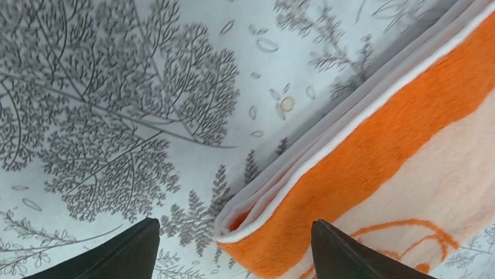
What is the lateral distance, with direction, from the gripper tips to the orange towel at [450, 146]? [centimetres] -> right 13.4
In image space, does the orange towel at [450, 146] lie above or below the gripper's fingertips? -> above
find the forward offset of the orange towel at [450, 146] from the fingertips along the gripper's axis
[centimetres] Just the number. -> 6.8
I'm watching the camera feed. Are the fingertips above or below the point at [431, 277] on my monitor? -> above
